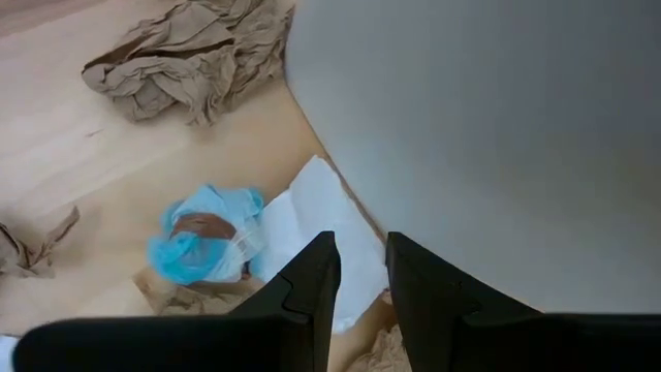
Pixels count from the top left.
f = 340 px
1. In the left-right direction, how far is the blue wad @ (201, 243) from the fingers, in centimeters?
6.5 centimeters left
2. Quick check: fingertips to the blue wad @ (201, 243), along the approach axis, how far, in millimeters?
27 millimeters
